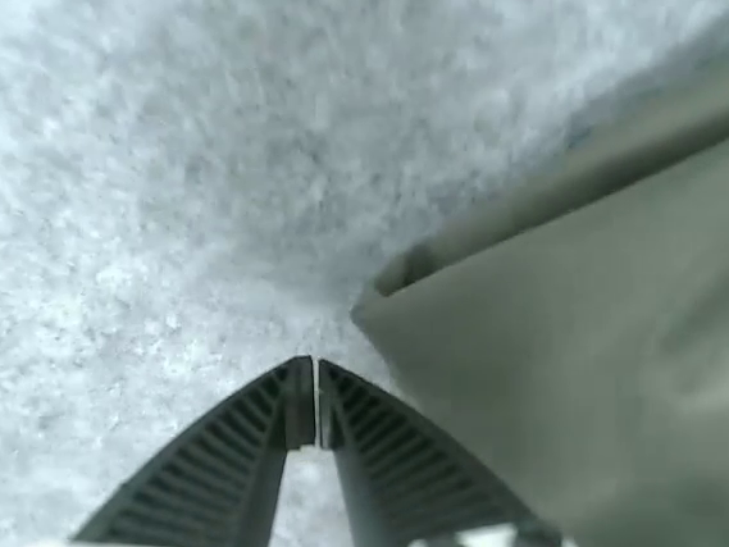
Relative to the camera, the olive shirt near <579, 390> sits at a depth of 15 cm.
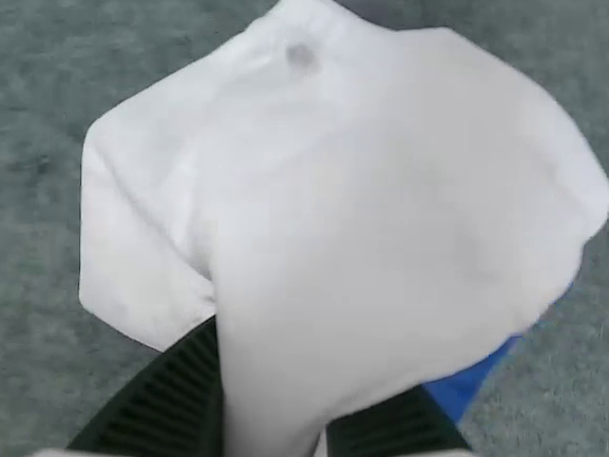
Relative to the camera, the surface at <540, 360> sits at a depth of 33 cm.
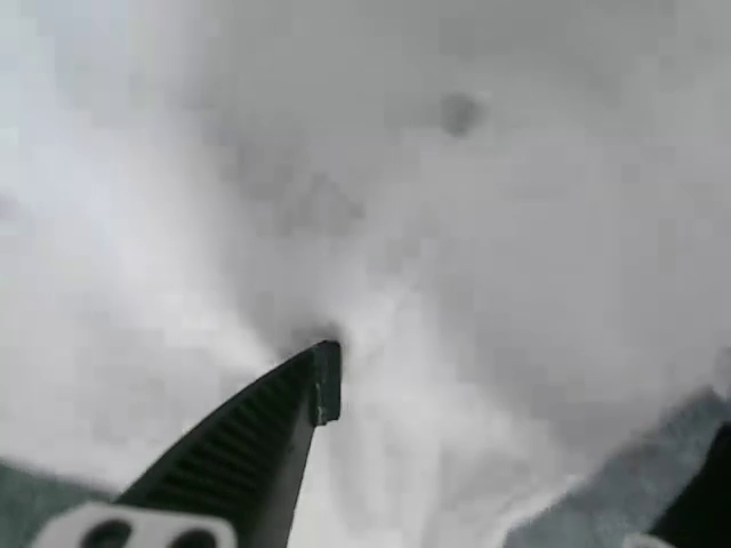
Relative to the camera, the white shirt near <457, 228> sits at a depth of 12 cm.
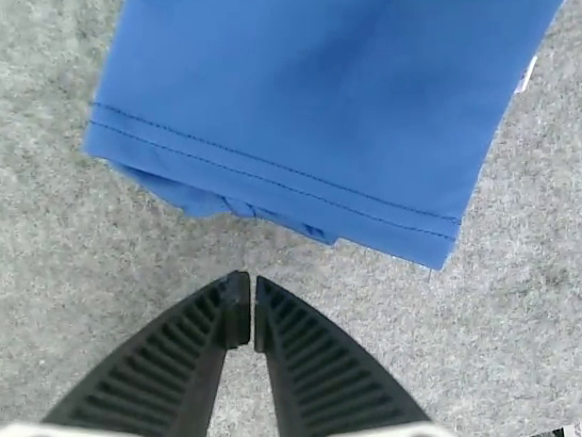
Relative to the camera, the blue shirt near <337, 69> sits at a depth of 17 cm.
